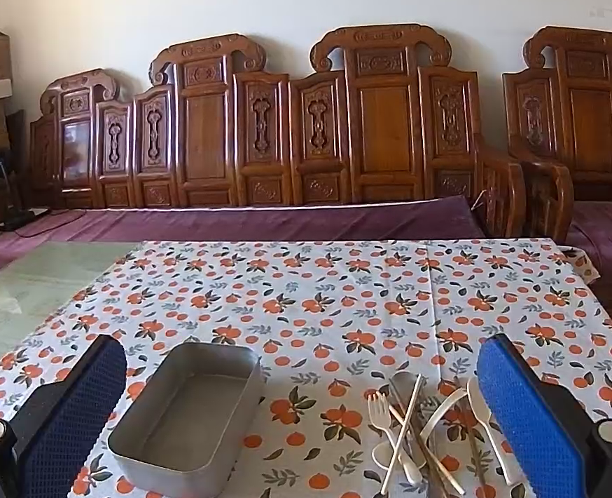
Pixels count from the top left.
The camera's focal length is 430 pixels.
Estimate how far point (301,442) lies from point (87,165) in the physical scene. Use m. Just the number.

1.804

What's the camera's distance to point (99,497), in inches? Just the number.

14.6

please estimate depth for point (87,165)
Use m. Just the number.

1.814

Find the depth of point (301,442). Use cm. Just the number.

44.8

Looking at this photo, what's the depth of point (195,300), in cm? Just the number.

76.5

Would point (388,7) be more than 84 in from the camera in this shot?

no

